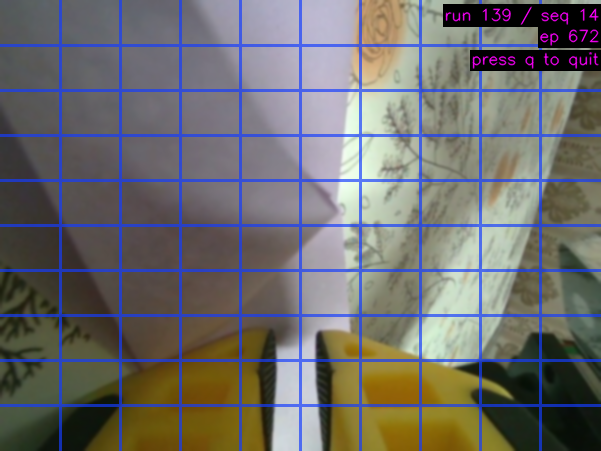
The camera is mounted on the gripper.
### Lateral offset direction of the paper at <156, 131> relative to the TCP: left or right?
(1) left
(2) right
1

